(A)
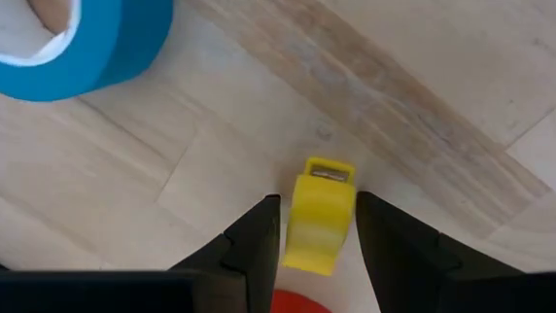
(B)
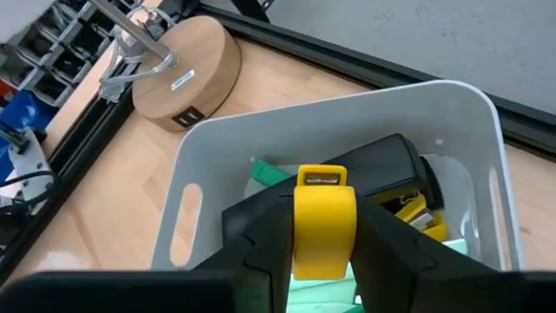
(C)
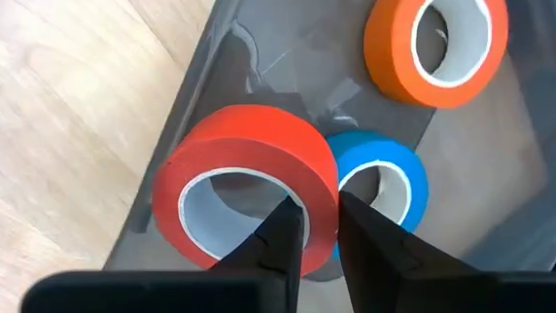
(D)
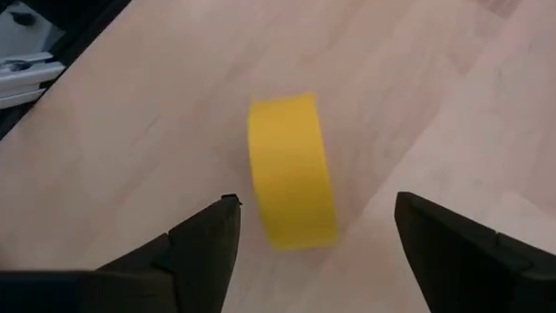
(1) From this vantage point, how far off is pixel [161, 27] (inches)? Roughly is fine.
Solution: 7 inches
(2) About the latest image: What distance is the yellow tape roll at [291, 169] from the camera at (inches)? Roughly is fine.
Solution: 4 inches
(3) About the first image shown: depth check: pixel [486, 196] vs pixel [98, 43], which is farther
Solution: pixel [486, 196]
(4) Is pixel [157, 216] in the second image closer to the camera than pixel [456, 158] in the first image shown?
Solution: nope
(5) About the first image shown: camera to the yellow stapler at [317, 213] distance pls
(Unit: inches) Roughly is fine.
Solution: 4 inches
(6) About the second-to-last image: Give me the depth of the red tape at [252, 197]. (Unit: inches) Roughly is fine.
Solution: 6 inches
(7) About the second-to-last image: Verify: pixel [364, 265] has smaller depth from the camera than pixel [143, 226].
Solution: yep
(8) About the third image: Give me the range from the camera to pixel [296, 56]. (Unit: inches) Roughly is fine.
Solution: 6 inches
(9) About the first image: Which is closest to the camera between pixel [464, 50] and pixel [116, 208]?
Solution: pixel [464, 50]
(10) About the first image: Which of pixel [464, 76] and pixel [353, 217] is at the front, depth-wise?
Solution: pixel [464, 76]
